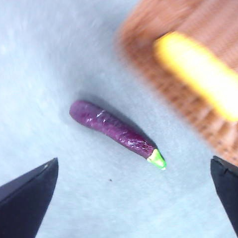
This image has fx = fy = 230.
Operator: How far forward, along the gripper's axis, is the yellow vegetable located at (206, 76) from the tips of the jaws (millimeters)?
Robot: ~156 millimeters.
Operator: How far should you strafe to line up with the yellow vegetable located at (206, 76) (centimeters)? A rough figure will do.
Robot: Right 9 centimeters.
